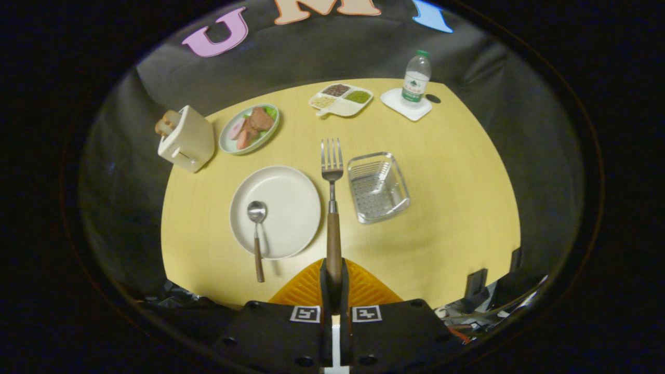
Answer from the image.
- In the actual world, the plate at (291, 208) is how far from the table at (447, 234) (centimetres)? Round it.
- approx. 32 centimetres
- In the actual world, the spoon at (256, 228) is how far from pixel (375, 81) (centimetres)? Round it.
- approx. 65 centimetres
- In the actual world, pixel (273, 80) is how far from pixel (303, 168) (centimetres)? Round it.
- approx. 52 centimetres
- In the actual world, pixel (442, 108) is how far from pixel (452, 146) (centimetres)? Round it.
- approx. 19 centimetres
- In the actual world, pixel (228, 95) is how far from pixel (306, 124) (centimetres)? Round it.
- approx. 52 centimetres
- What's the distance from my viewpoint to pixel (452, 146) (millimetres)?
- approx. 351 millimetres
